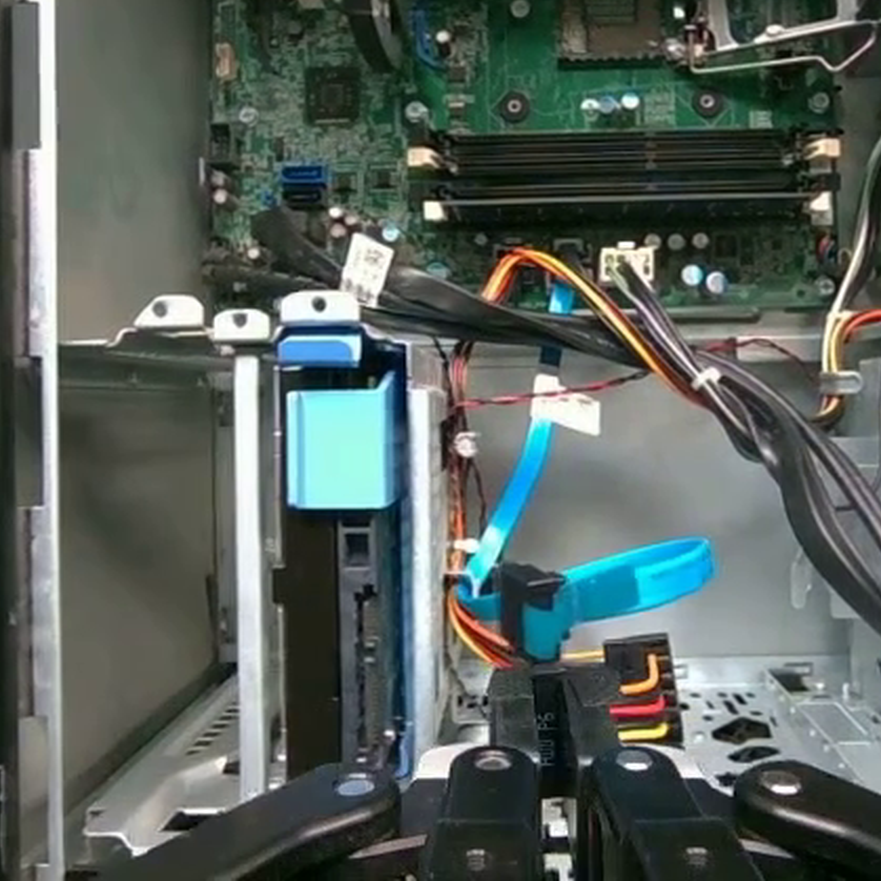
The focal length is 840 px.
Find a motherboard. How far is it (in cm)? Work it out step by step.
Pixel: (465, 70)
Opposite edges: (213, 87), (838, 93)
Apparent size = √((838 − 213)² + (93 − 87)²) = 625 px
Actual size ≈ 24.4 cm
Distance from the camera = focal length × actual size / apparent size = 840 × 24.4 / 625 = 32.8 cm
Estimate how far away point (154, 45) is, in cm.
27.6
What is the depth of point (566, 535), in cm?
34.1
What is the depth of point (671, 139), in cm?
31.7
